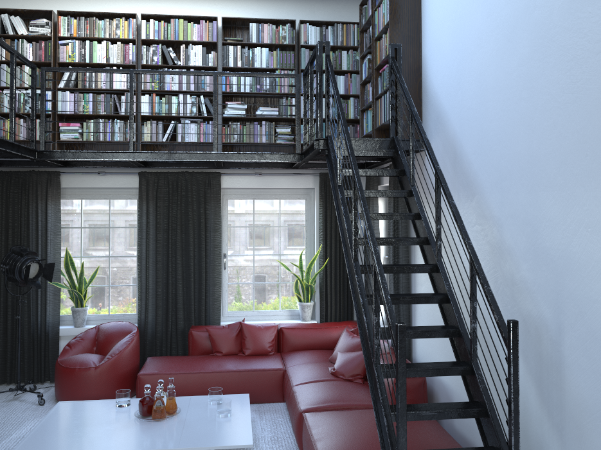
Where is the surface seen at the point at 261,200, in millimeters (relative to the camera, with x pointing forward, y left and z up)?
(6930, 477, 298)

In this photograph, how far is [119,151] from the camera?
5664 mm

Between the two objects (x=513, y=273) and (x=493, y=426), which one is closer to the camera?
(x=493, y=426)

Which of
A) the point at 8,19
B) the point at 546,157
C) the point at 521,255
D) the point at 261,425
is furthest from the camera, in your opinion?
the point at 8,19

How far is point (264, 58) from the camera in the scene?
6506mm

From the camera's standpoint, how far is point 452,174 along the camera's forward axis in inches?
168

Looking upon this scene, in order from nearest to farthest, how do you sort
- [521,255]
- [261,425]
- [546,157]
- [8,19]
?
1. [546,157]
2. [521,255]
3. [261,425]
4. [8,19]

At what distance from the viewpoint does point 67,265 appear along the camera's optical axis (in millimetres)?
6287

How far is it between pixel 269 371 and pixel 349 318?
143 cm

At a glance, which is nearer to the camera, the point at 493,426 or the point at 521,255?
the point at 493,426

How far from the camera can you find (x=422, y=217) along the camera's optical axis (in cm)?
406

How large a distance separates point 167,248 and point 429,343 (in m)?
3.24

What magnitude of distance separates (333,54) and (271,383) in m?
3.73

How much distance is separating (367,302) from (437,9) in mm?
2571

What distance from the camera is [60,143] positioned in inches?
250

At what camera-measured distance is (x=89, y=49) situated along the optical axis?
6.28 meters

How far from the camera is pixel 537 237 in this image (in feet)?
10.1

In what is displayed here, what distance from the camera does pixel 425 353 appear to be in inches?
195

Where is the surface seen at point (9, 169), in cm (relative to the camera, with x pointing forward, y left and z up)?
(646, 330, 63)

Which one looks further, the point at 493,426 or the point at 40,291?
the point at 40,291

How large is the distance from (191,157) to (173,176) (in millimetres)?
879

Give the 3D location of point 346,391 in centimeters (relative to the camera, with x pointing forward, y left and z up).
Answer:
(484, -38, -139)

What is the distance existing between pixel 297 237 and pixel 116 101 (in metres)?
2.63
